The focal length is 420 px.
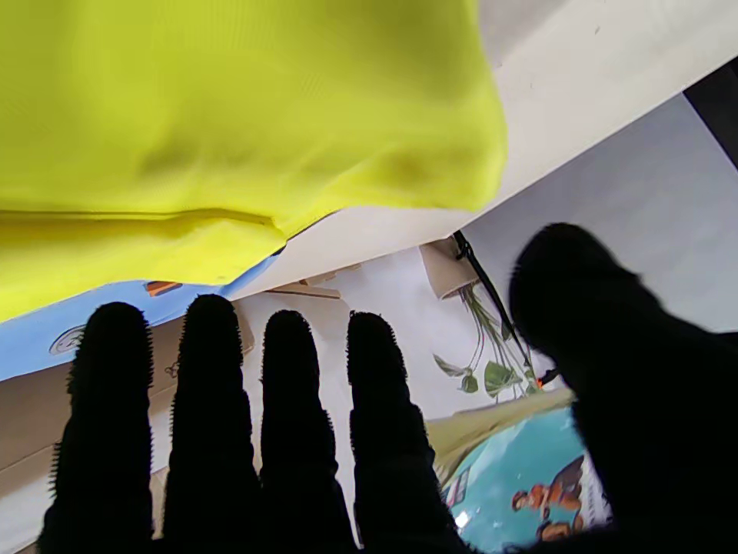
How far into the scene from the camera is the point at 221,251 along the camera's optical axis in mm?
233

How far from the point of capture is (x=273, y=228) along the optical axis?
24.5 cm

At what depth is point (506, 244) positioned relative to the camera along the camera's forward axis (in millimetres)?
1083

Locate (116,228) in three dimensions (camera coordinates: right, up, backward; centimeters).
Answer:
(-10.0, 1.9, -15.8)

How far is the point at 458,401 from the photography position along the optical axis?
0.885 meters

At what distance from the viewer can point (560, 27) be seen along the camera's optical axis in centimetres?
28.6

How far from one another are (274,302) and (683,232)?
32.71 inches

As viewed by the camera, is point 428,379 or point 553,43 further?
point 428,379

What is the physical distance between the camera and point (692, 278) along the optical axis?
2.972ft

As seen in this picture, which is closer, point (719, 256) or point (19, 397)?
point (19, 397)

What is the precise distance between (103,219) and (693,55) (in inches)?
25.10

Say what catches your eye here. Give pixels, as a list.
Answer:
- yellow fabric (164, 130)
- book (518, 478)

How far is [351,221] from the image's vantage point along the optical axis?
0.465 metres

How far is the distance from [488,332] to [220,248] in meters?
0.867

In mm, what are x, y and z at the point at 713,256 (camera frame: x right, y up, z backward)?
(677, 40, -886)

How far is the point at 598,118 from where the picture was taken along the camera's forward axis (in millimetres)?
578

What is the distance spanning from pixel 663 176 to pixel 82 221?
105.4cm

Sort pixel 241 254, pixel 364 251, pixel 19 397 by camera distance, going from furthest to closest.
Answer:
pixel 364 251 → pixel 19 397 → pixel 241 254
